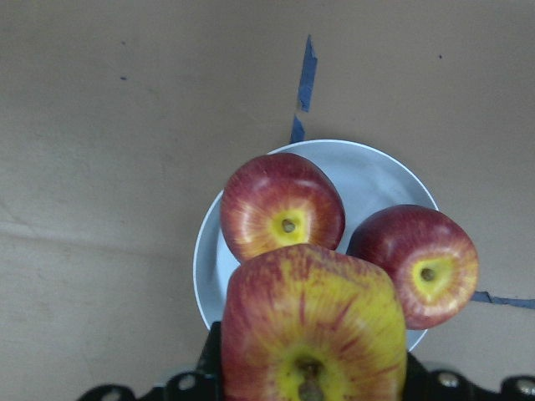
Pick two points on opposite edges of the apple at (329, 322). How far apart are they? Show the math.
Physical size ≈ 5.9 cm
Edges: (221, 322), (404, 322)
Apparent size = 404 − 221 = 183 px
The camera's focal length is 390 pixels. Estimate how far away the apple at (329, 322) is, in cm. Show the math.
Distance from the camera = focal length × physical size ÷ apparent size = 390 × 5.9 ÷ 183 = 12.6 cm
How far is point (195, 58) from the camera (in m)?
0.27
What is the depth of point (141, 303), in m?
0.29
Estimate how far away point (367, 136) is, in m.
0.28
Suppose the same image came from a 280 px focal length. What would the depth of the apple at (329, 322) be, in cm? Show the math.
Distance from the camera = focal length × physical size ÷ apparent size = 280 × 5.9 ÷ 183 = 9.0 cm
